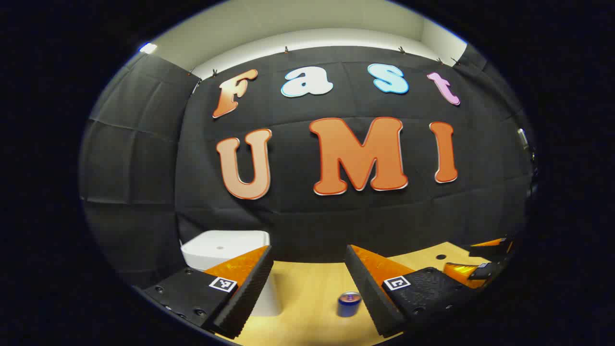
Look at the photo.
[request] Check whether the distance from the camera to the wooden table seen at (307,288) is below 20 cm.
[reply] no
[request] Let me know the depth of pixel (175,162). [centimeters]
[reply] about 68.8 cm
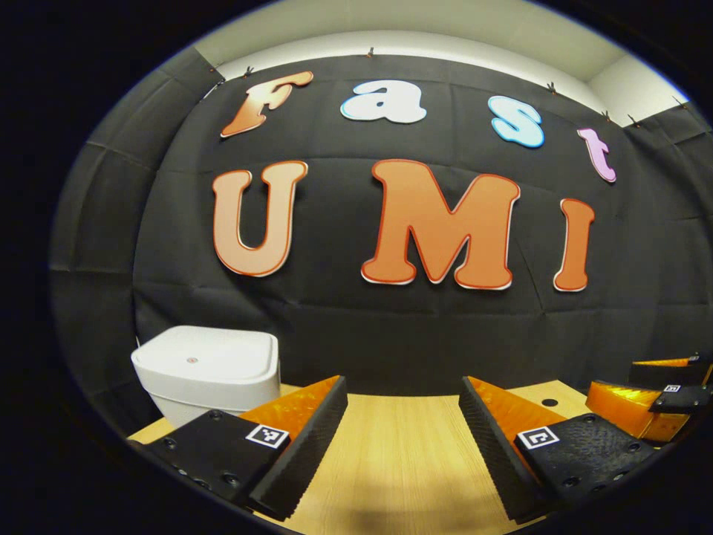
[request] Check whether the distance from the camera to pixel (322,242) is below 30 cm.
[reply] no
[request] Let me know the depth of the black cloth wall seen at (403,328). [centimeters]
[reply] about 56.6 cm
